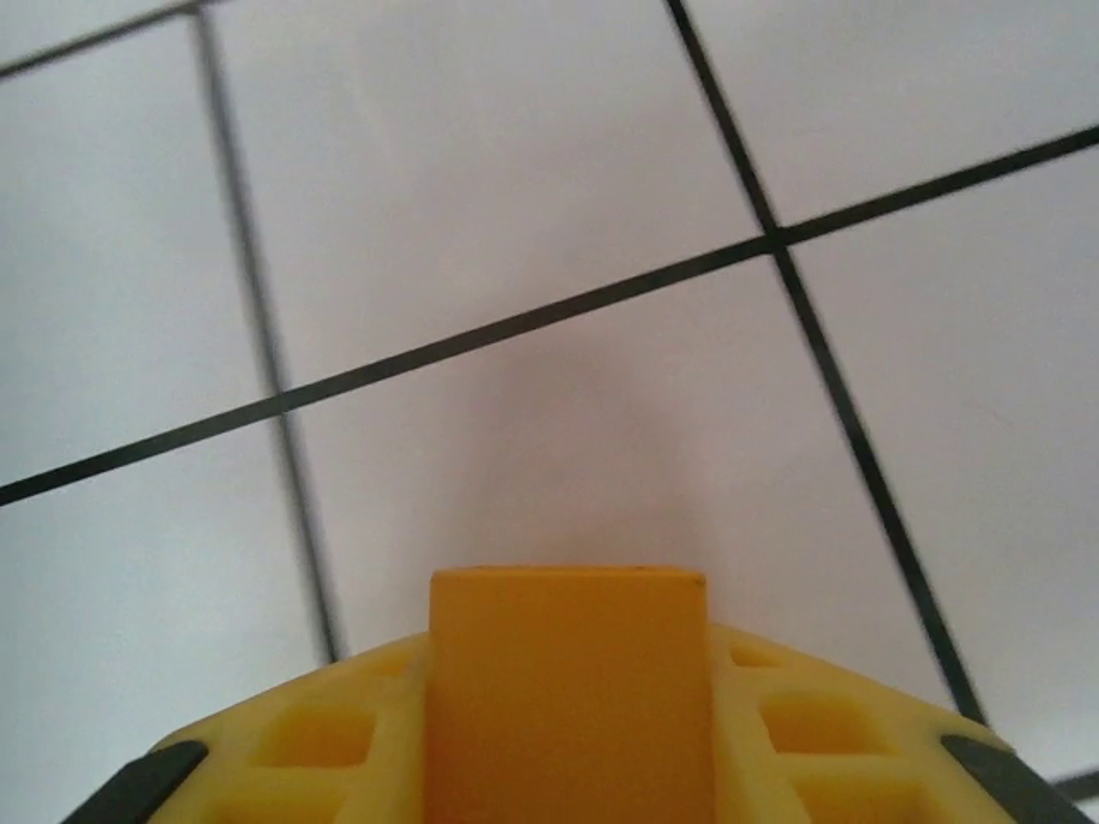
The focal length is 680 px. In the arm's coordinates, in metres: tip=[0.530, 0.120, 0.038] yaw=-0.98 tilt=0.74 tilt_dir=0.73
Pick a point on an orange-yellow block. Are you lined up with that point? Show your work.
Orange-yellow block: at (567, 660)
Going straight down, the gripper lands at: (563, 669)
Offset right in the picture ~ 0.002 m
Offset up in the picture ~ 0.003 m
Picture right, in the arm's axes = (cos(yaw), sin(yaw)) = (cos(-0.98), sin(-0.98)) = (0.557, -0.830)
Picture up, in the arm's axes = (-sin(yaw), cos(yaw)) = (0.830, 0.557)
Move = offset right * picture right + offset up * picture up = 0.002 * (0.557, -0.830) + 0.003 * (0.830, 0.557) = (0.004, 0.000) m
Target = tip + move = (0.530, 0.120) + (0.004, 0.000) = (0.534, 0.120) m
Length of the move = sqrt(0.004**2 + 0.000**2) = 0.004 m
Lined up (within 0.02 m)? 0.004 < 0.02, so yes
